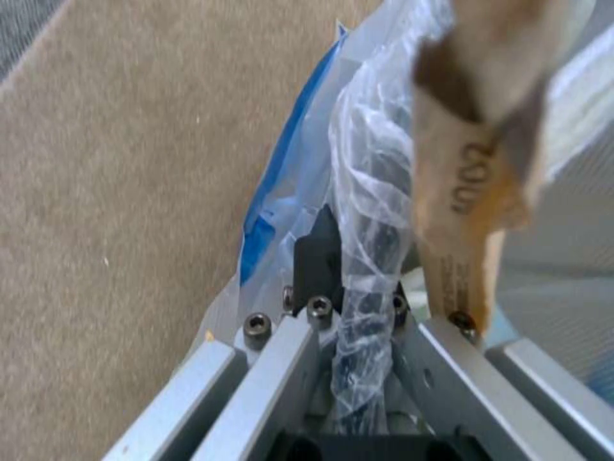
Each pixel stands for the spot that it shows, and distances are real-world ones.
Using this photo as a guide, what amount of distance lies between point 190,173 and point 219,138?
0.157 feet

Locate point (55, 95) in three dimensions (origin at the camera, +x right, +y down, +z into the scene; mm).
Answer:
(-264, -110, 323)

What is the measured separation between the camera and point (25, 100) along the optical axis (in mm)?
313

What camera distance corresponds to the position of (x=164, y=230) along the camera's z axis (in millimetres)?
351

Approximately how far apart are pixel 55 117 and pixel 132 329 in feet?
0.607

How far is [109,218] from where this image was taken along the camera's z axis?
0.333 metres

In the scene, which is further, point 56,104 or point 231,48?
point 231,48

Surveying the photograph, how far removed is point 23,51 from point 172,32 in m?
0.147

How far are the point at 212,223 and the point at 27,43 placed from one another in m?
0.231

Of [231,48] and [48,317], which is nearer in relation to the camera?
[48,317]

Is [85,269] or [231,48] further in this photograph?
[231,48]

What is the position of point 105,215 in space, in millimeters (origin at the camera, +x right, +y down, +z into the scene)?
(-216, -15, 331)

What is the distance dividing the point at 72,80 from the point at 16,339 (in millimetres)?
204

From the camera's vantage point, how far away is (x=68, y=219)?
0.319 m

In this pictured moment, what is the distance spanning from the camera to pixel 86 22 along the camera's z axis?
1.110 feet

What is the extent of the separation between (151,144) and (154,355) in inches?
6.98

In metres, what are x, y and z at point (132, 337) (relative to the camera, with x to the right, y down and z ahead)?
(-0.186, 0.083, 0.330)

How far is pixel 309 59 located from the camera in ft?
1.447

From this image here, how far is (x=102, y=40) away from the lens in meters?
0.343

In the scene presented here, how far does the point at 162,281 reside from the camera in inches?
13.63

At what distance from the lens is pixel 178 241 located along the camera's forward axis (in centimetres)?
35.6
